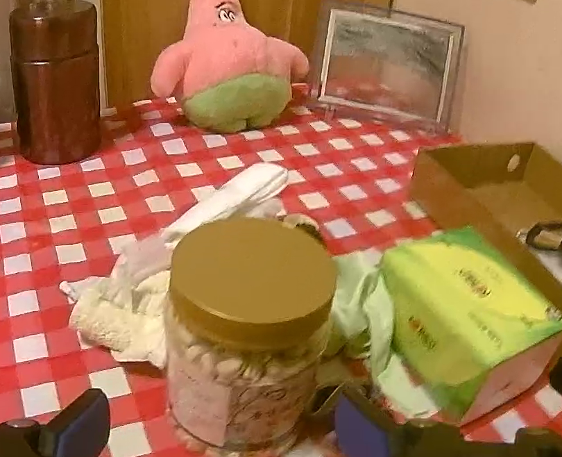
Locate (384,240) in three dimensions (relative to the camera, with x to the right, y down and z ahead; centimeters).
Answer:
(11.0, 1.2, 54.3)

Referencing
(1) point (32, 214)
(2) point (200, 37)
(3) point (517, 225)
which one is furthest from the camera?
(2) point (200, 37)

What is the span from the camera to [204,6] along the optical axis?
0.679 metres

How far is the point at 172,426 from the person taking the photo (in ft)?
1.097

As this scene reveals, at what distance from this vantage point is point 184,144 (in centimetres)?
66.5

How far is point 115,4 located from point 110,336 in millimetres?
515

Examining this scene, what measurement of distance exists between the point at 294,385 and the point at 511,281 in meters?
0.198

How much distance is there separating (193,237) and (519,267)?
31.8cm

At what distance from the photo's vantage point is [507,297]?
35.6 centimetres

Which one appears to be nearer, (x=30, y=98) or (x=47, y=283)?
(x=47, y=283)

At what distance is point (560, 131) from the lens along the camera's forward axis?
618 millimetres

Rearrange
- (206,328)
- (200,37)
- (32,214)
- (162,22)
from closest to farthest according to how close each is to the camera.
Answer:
(206,328) → (32,214) → (200,37) → (162,22)

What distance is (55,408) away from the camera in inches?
13.10

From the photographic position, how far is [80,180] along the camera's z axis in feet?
1.908

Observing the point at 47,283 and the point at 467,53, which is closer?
the point at 47,283

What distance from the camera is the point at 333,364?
15.62 inches

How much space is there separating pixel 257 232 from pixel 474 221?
291 millimetres

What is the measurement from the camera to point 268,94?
26.84 inches

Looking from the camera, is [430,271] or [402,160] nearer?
[430,271]

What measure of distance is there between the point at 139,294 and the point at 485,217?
0.336 m

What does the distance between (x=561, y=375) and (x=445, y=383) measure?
16.8 centimetres

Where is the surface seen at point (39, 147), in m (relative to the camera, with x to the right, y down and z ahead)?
(-0.298, -0.106, 0.591)

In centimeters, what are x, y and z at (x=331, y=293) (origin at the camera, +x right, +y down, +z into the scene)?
(2.7, 3.4, 27.5)
